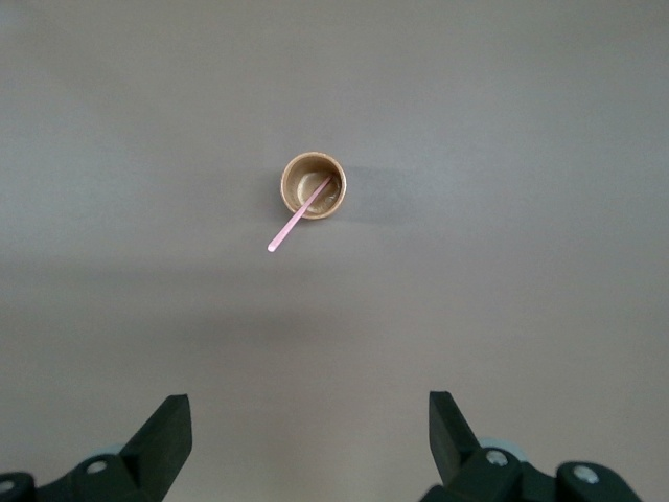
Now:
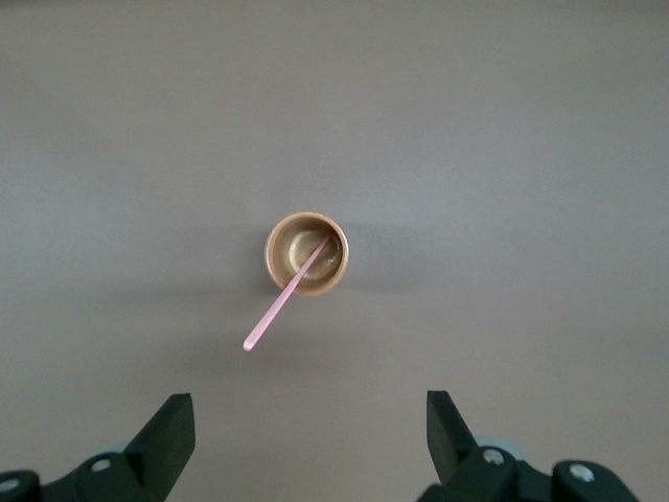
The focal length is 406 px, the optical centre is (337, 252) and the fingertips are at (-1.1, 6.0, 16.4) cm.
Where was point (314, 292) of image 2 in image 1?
[318, 217]
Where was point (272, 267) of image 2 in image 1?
[285, 196]
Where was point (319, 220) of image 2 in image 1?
[323, 159]
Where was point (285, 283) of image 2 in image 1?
[295, 212]
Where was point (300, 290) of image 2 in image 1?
[304, 221]
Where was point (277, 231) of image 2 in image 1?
[289, 168]
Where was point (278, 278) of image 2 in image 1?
[290, 205]
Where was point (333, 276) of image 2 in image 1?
[333, 207]
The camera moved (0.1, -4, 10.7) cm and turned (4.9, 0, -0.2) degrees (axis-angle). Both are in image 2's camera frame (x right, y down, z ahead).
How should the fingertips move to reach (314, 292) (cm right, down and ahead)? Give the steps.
Same point in image 1: (318, 217)
Lens distortion: small
With the camera's turn undone = (318, 217) rotated by (-4.9, 0, 0.2) degrees = (318, 252)
Disparity in y = 252 − 292 = -40 px
Pixels from centre = 252 − 252 = 0 px
Depth = (focal length × move down − pixels from centre × move ahead) / disparity = (406 × (-4) − 0 × 10.7) / (-40) = (-1624 − 0) / (-40) = -1624 / (-40) = 40.6 cm
Right of the camera = (x − centre x) × depth / focal length = (314 − 337) × 40.6 / 406 = -2.3 cm
Down from the camera = (y − centre y) × depth / focal length = (292 − 252) × 40.6 / 406 = 4.0 cm
Offset = (right, down, depth) − fingertips = (-2.3, 4.0, 40.6) − (-1.1, 6.0, 16.4) = (-1.2, -2.0, 24.2) cm
Is that point where the fingertips would close? no
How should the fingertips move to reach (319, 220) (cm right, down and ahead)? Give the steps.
Same point in image 1: (323, 159)
Lens distortion: small
With the camera's turn undone = (323, 159) rotated by (-4.9, 0, 0.2) degrees = (323, 195)
Disparity in y = 195 − 220 = -25 px
Pixels from centre = 195 − 252 = -57 px
Depth = (focal length × move down − pixels from centre × move ahead) / disparity = (406 × (-4) − (-57) × 10.7) / (-25) = (-1624 − (-609.9)) / (-25) = -1014.1 / (-25) = 40.6 cm
Right of the camera = (x − centre x) × depth / focal length = (319 − 337) × 40.6 / 406 = -1.8 cm
Down from the camera = (y − centre y) × depth / focal length = (220 − 252) × 40.6 / 406 = -3.2 cm
Offset = (right, down, depth) − fingertips = (-1.8, -3.2, 40.6) − (-1.1, 6.0, 16.4) = (-0.7, -9.2, 24.2) cm
Is that point where the fingertips would close? no
